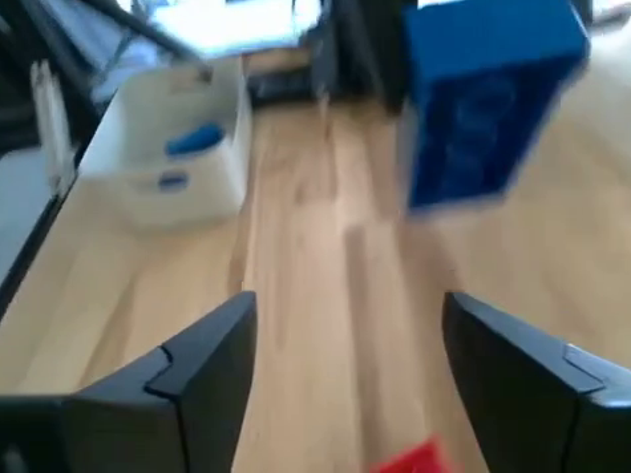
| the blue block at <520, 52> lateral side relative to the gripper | right |
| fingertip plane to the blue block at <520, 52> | 2 cm |
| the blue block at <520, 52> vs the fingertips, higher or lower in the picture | higher |
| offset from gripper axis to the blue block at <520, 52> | right 4 cm / up 6 cm |
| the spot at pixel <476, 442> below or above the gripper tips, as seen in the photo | below |
